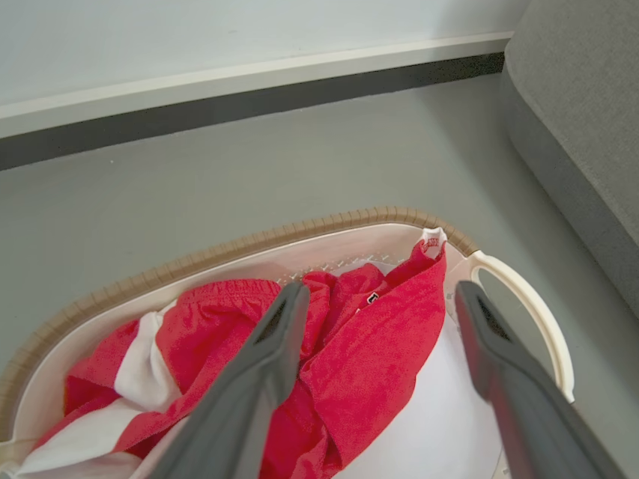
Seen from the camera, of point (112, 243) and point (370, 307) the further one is point (112, 243).
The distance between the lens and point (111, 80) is 38.9 cm.
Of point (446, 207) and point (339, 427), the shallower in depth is point (339, 427).
